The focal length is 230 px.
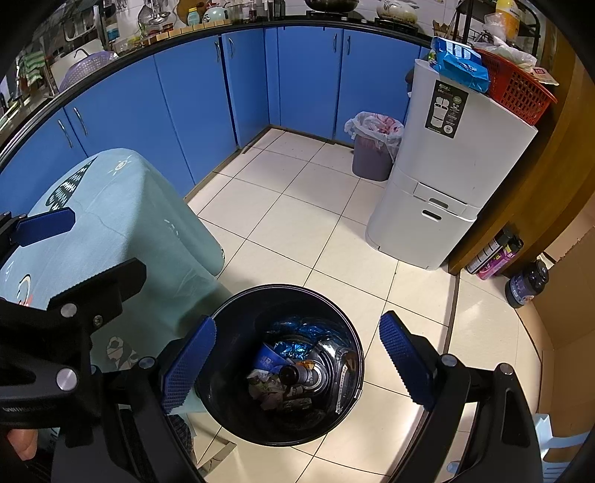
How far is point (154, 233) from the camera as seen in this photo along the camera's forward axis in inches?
9.13

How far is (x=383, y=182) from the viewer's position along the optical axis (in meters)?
1.134

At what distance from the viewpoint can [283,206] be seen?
1.025 m

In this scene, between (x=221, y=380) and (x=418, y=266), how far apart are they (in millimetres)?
844

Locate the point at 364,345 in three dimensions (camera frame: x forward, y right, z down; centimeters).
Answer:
(69.7, 22.6, 31.2)

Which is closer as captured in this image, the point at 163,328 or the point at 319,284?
the point at 163,328

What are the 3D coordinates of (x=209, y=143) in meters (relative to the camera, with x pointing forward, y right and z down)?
(1.002, -0.443, -0.552)

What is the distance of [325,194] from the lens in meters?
1.073

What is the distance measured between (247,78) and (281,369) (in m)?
1.316

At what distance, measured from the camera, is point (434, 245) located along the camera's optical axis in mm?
736

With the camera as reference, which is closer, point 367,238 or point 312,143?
point 367,238

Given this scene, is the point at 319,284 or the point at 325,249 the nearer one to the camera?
the point at 319,284

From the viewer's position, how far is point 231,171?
117.4 centimetres

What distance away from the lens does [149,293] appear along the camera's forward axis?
22.8cm

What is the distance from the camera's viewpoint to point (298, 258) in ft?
2.883

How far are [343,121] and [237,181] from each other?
69.8 cm

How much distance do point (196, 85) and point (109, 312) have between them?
3.490 feet

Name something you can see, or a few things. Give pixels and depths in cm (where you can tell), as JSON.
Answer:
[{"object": "round black trash bin", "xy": [231, 316], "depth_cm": 32.7}, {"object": "blue cup", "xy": [268, 357], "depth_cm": 42.4}, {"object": "dark glass bottle", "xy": [294, 373]}, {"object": "light teal cloth", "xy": [112, 216], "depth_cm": 20.2}]
